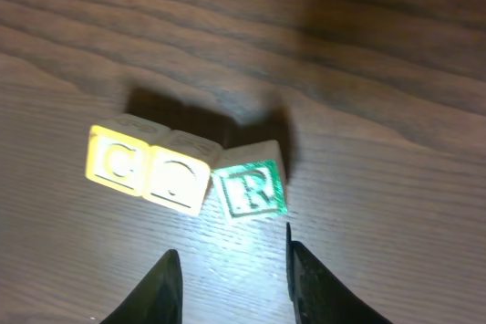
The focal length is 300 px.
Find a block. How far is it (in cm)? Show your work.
Position in the image: (122, 136)
Opposite edges: (90, 138), (148, 161)
Apparent span = sqrt((148 - 90)^2 + (161 - 138)^2) = 62 px
Actual span: about 3.1 cm
Depth = focal length * actual span / apparent span = 300 * 3.1 / 62 = 15.0 cm
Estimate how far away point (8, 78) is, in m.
0.17
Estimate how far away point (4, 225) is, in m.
0.21
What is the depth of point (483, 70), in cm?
12.8
